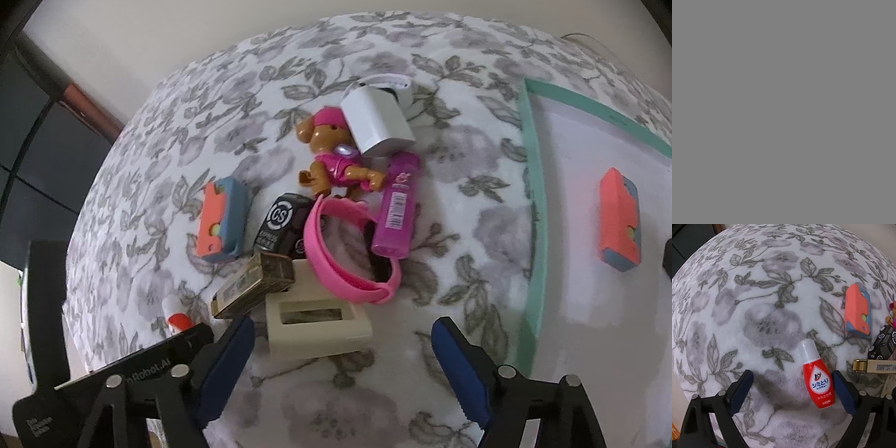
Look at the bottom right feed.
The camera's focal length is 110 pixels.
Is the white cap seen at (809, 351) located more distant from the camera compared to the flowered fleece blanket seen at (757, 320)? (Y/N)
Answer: N
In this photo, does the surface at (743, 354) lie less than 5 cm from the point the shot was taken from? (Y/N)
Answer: N
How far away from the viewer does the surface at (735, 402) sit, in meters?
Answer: approximately 0.066 m
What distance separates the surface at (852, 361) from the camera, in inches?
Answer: approximately 4.4 in
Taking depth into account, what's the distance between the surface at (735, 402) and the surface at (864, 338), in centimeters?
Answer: approximately 16.7 cm
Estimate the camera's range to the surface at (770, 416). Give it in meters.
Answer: approximately 0.103 m
